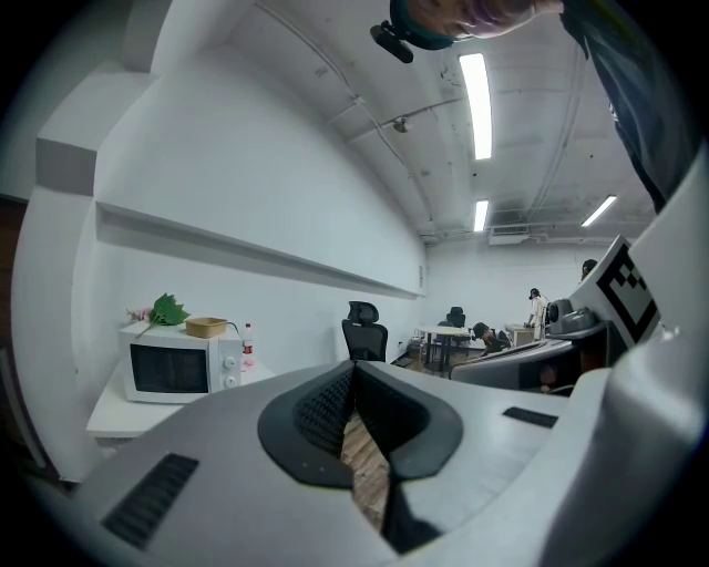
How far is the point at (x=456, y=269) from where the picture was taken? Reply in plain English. From the viewpoint of this photo, the point at (x=456, y=269) is 4.20 metres away.
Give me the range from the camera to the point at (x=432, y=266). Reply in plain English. The estimated depth of the point at (x=432, y=266) from the camera is 4.59 metres.
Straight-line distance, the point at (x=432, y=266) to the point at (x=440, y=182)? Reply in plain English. Straight-line distance, the point at (x=432, y=266) to the point at (x=440, y=182): 2.58 metres.
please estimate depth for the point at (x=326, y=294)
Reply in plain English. The distance from the camera to the point at (x=326, y=294) is 1.60 metres.
